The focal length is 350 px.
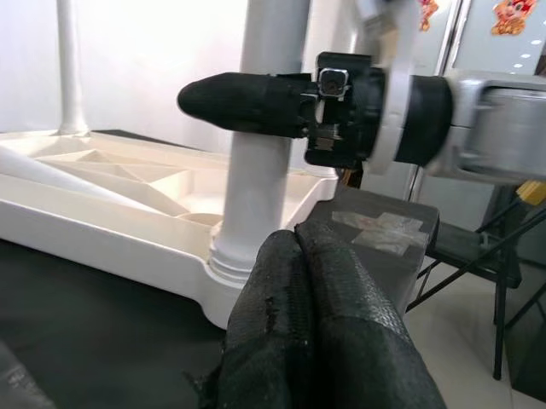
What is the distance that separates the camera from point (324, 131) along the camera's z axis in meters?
0.19

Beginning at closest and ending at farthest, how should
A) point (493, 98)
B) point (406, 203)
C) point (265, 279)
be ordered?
point (265, 279), point (493, 98), point (406, 203)

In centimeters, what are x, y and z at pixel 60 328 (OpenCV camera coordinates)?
(-15.0, 8.6, 23.8)

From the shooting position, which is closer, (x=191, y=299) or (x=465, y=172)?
(x=465, y=172)

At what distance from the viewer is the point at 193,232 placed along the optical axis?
0.945ft

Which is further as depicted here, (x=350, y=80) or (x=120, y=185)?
(x=120, y=185)

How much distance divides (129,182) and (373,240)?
301 millimetres

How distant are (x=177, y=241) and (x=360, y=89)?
18.5cm

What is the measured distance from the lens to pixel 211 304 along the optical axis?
0.842ft

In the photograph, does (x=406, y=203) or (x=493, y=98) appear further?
(x=406, y=203)

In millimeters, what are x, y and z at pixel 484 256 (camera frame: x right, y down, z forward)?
(606, 155, 1005)

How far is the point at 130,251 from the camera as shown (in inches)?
11.26

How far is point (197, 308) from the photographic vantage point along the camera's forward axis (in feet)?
0.90

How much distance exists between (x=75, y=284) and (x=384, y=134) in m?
0.27

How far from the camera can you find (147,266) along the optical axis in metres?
0.28

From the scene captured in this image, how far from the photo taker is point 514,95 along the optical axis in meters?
0.17

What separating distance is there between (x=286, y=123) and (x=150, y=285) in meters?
0.18

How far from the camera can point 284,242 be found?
0.269 ft

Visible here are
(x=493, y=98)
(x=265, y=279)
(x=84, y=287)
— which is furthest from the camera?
(x=84, y=287)

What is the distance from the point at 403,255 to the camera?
420 millimetres

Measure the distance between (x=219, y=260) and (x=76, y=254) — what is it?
0.482ft

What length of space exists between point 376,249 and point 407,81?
280 millimetres

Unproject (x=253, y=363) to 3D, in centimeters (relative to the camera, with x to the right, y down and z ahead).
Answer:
(-0.4, 2.8, 6.0)
